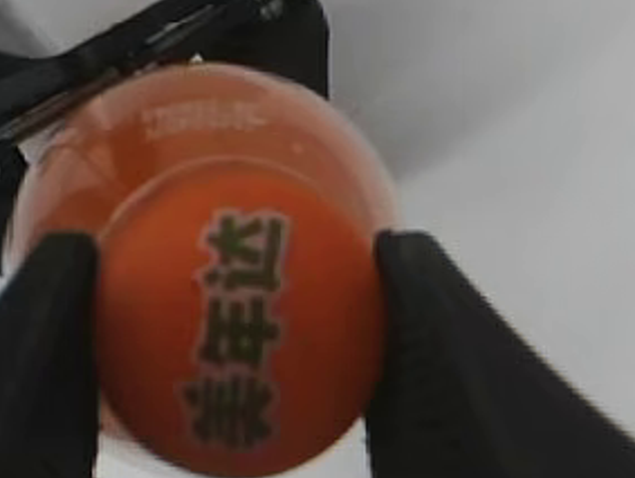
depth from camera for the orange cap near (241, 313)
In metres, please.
0.107m

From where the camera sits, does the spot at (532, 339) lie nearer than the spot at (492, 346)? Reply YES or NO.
NO

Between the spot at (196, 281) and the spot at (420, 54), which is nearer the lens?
The spot at (196, 281)

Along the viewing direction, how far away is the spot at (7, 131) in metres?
0.228m

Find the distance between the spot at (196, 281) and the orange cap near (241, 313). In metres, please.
0.005m

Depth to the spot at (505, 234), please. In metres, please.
0.350m

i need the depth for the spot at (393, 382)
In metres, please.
0.107m

